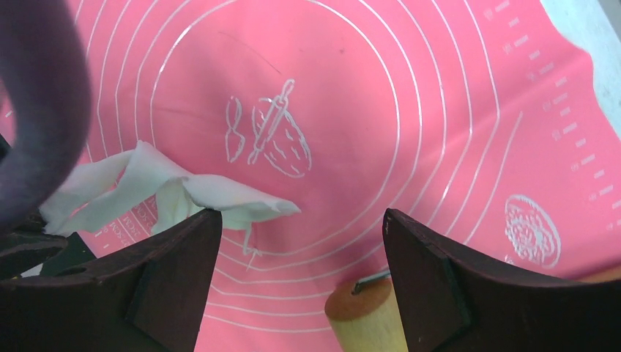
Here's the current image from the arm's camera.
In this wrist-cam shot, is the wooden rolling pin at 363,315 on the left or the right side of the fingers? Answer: right
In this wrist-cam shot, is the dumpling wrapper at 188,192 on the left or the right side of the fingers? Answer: left
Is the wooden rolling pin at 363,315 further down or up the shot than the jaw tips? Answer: down
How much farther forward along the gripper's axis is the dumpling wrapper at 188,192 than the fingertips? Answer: 0.6 centimeters
